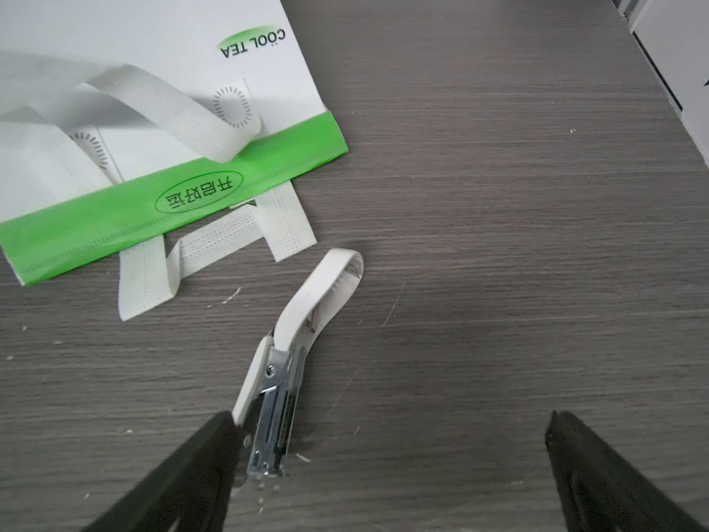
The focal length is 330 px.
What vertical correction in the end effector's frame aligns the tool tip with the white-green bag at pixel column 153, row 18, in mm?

up 111

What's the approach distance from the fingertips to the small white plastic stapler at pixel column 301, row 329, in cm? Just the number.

6.8

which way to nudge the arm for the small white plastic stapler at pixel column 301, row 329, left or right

left

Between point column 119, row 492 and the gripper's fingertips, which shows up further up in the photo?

the gripper's fingertips

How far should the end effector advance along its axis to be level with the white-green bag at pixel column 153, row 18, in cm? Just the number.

17.7

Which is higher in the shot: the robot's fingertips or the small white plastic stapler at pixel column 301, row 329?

the small white plastic stapler at pixel column 301, row 329

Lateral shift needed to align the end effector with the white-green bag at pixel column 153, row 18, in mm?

left 158

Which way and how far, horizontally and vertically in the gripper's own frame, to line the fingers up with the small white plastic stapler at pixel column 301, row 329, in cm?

left 5.3 and down 2.5

